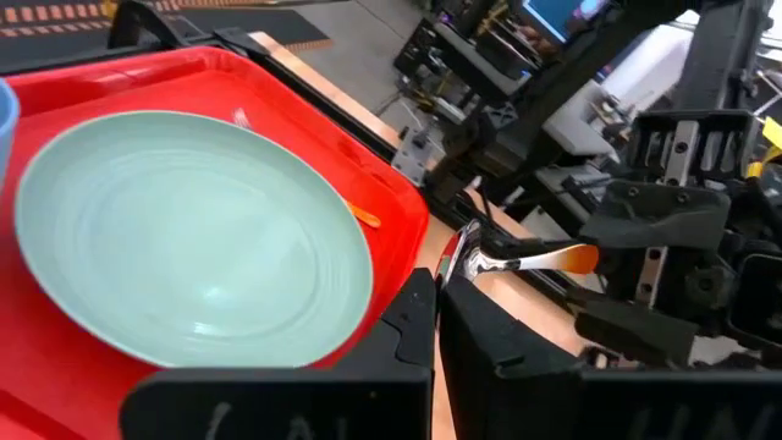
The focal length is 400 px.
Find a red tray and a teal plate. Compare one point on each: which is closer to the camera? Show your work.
Red tray: pixel (69, 378), depth: about 20.9 cm
Teal plate: pixel (191, 237), depth: about 31.1 cm
Comparison: 20.9 < 31.1
Closer: red tray
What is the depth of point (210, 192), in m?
0.349
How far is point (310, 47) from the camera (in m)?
2.978
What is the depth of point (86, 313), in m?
0.212
